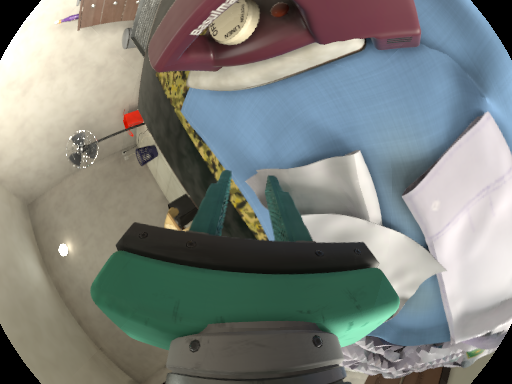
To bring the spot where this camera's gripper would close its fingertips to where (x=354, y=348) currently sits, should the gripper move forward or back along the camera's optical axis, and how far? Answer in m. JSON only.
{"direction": "forward", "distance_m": 0.030}

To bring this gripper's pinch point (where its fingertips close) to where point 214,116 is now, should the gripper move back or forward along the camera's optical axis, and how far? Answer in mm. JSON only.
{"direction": "forward", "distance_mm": 24}

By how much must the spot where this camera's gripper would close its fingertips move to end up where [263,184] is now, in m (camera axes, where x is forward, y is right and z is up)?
(0.021, 0.019, -0.002)

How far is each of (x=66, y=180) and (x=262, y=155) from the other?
3691 mm

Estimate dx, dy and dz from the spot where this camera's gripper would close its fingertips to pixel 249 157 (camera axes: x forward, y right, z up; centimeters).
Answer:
(2.0, 0.0, 3.4)

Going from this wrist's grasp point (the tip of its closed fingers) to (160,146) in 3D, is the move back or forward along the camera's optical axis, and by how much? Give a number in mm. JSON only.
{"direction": "forward", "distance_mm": 199}

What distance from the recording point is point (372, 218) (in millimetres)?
142

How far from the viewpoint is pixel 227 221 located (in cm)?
34.9

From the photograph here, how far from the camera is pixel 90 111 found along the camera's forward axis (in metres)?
1.391

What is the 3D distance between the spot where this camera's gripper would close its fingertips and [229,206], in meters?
0.123

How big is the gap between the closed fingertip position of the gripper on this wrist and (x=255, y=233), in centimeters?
12.9

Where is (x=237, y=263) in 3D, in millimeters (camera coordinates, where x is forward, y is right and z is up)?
(64, -7, -28)

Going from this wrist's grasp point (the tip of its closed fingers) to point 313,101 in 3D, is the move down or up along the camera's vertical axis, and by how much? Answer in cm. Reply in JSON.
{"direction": "up", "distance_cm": 7.4}

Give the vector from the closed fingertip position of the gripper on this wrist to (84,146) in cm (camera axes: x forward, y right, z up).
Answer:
(110.6, -207.1, 54.0)

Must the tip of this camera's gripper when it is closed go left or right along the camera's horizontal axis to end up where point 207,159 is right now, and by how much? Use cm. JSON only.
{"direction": "left", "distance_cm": 7.6}

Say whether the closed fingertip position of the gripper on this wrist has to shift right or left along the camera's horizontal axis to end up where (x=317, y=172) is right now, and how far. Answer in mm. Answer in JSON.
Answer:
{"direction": "right", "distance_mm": 73}

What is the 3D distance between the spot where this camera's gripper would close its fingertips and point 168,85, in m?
0.265

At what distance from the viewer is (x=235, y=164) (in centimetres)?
25.1

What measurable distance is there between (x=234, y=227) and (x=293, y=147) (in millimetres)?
218

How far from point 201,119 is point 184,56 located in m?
0.154
